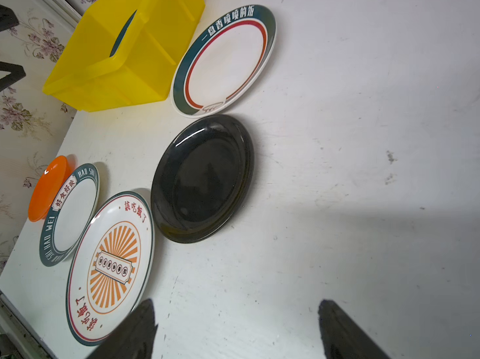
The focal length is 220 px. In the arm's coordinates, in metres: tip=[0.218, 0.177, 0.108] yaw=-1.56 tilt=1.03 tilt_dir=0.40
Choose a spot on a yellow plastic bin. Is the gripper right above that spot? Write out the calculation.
Yellow plastic bin: pixel (129, 42)
Going straight down, the gripper lands at: (300, 305)
Error right in the image ≈ -0.175 m
Error up in the image ≈ 0.316 m
Image right, in the arm's axes = (cos(yaw), sin(yaw)) = (cos(-1.56), sin(-1.56)) = (0.011, -1.000)
Image up, in the arm's axes = (-sin(yaw), cos(yaw)) = (1.000, 0.011)
Move = error right * image right + error up * image up = -0.175 * (0.011, -1.000) + 0.316 * (1.000, 0.011) = (0.314, 0.178) m
Target = tip + move = (0.218, 0.177) + (0.314, 0.178) = (0.532, 0.355) m
Distance to move = sqrt(0.314^2 + 0.178^2) = 0.361 m
Lined up (within 0.02 m)? 0.361 >= 0.02, so no
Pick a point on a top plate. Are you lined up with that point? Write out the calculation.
Top plate: pixel (225, 59)
Going straight down, the gripper lands at: (300, 305)
Error right in the image ≈ -0.071 m
Error up in the image ≈ 0.314 m
Image right, in the arm's axes = (cos(yaw), sin(yaw)) = (cos(-1.56), sin(-1.56)) = (0.011, -1.000)
Image up, in the arm's axes = (-sin(yaw), cos(yaw)) = (1.000, 0.011)
Move = error right * image right + error up * image up = -0.071 * (0.011, -1.000) + 0.314 * (1.000, 0.011) = (0.313, 0.074) m
Target = tip + move = (0.218, 0.177) + (0.313, 0.074) = (0.531, 0.251) m
Distance to move = sqrt(0.313^2 + 0.074^2) = 0.322 m
Lined up (within 0.02 m)? 0.322 >= 0.02, so no
